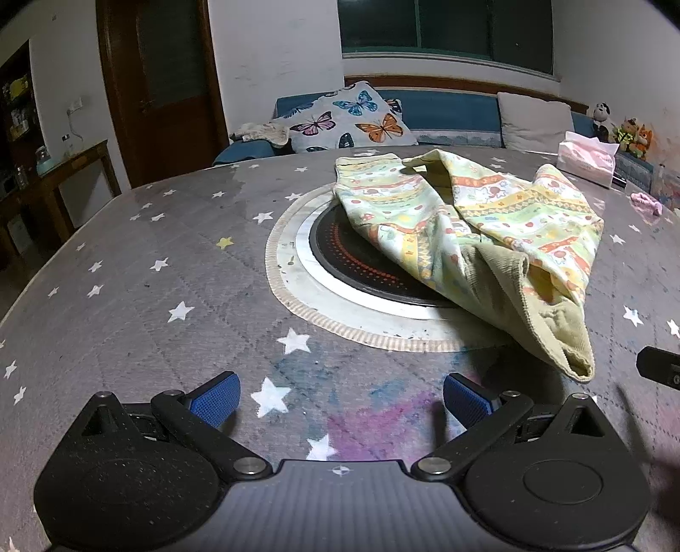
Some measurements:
<question>What distance is the round black hotplate from the camera at?</question>
<answer>272 millimetres</answer>
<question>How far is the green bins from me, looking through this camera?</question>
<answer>not in frame</answer>
<question>Between pixel (196, 186) and pixel (524, 144), what's closest to the camera?</question>
<answer>pixel (196, 186)</answer>
<question>Point to a butterfly pillow.</question>
<answer>(349, 123)</answer>
<question>Distance of pixel (377, 110) from the lens?</question>
<answer>1432 millimetres</answer>
